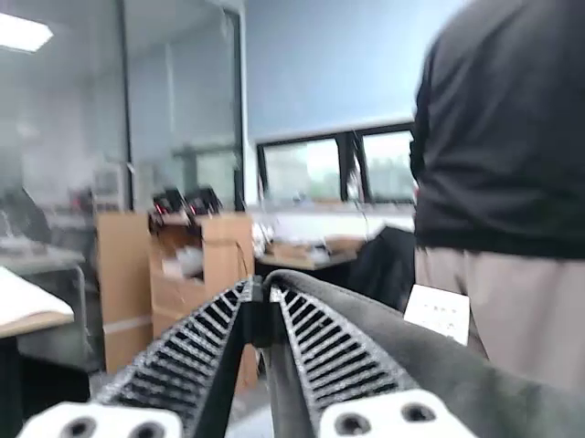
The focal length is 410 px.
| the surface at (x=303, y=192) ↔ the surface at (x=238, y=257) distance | 1.20 m |
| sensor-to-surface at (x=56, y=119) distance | 2.52 m |
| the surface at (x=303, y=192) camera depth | 2.98 m |
